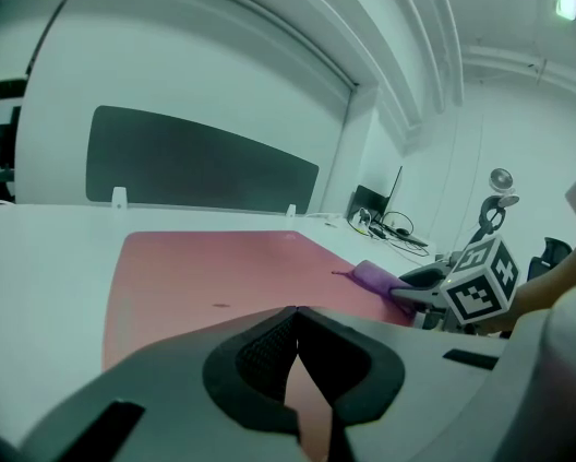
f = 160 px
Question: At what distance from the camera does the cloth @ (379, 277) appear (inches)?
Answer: 11.1 inches.

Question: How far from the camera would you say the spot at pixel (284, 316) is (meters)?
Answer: 0.094 meters.

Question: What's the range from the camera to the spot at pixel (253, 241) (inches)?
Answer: 14.7 inches.

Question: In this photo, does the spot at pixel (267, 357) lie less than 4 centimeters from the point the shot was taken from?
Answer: Nope.

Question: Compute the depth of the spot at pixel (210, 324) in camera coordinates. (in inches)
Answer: 5.8 inches.

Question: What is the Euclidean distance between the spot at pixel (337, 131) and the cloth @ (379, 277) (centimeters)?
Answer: 114.9 centimeters.

